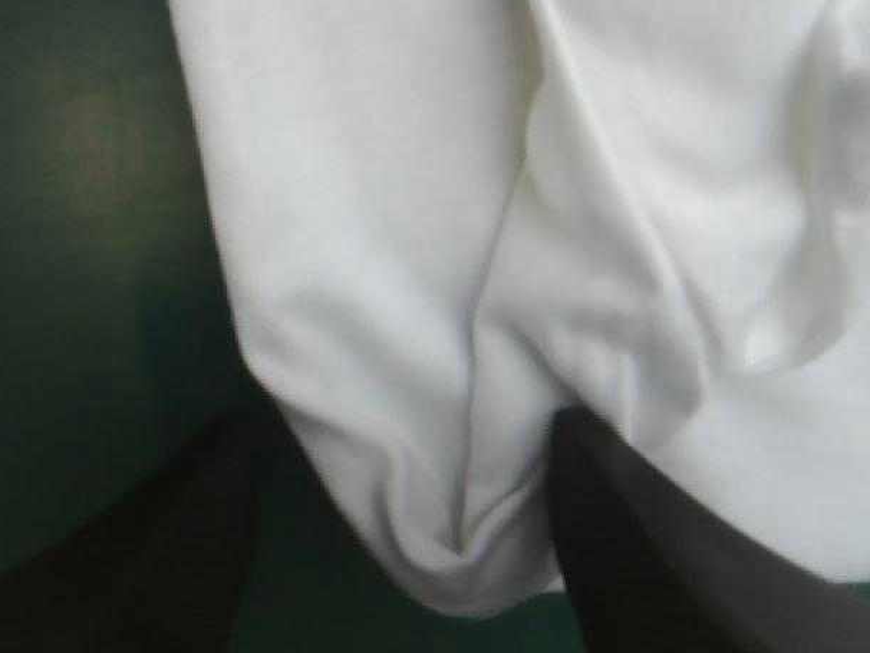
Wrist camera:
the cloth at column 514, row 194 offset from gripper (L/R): Right 0.6 inches
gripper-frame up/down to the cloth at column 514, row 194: Up 1.8 inches
